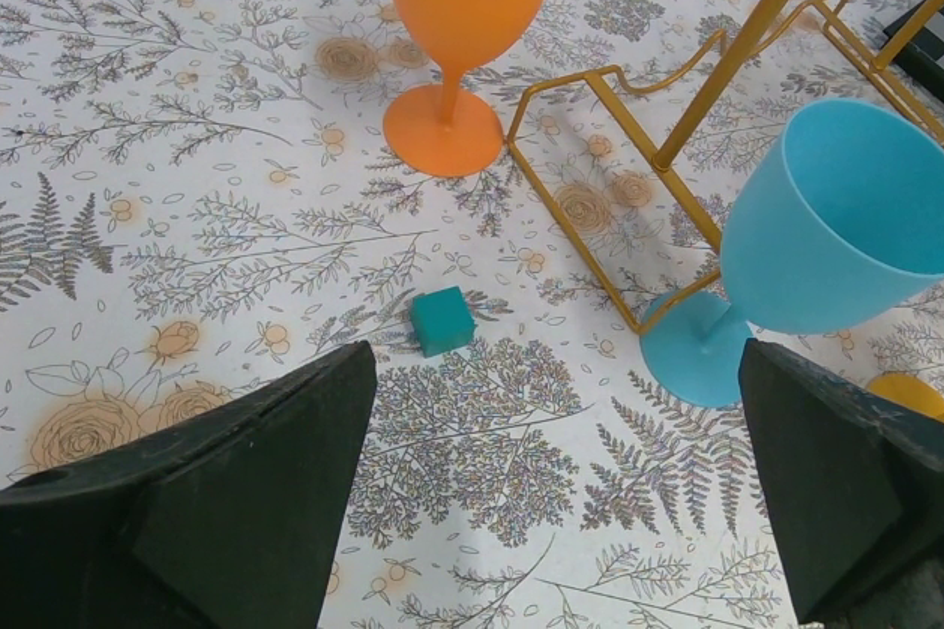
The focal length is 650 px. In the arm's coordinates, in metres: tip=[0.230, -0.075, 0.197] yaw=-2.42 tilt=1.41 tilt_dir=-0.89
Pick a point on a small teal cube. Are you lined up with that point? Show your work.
Small teal cube: at (443, 320)
Going straight down, the gripper lands at: (463, 511)
Gap right in the image ≈ -0.020 m
Gap up in the image ≈ 0.086 m
Image right, in the arm's axes = (cos(yaw), sin(yaw)) = (cos(-2.42), sin(-2.42)) = (-0.751, -0.661)
Image up, in the arm's axes = (-sin(yaw), cos(yaw)) = (0.661, -0.751)
Move = gap right × image right + gap up × image up = -0.020 × (-0.751, -0.661) + 0.086 × (0.661, -0.751) = (0.072, -0.051) m
Goal = tip + move = (0.230, -0.075) + (0.072, -0.051) = (0.302, -0.126) m
Length of the move = √(0.072² + (-0.051)²) = 0.088 m
Lined up (within 0.02 m)? 0.088 ≥ 0.02, so no
